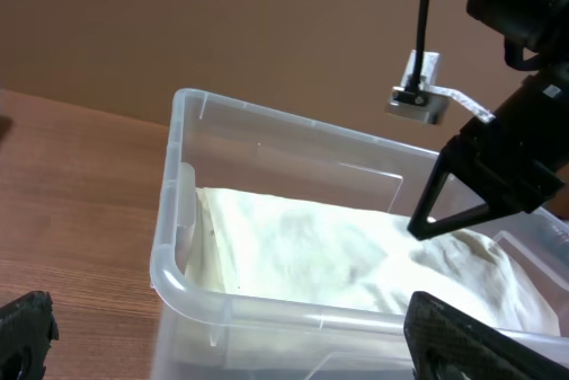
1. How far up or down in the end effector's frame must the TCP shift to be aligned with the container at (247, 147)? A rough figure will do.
Down: 0.07 meters.
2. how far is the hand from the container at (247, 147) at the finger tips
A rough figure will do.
Approximately 0.31 meters.
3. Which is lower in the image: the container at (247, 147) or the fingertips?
The fingertips.
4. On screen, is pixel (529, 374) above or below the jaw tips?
Below.
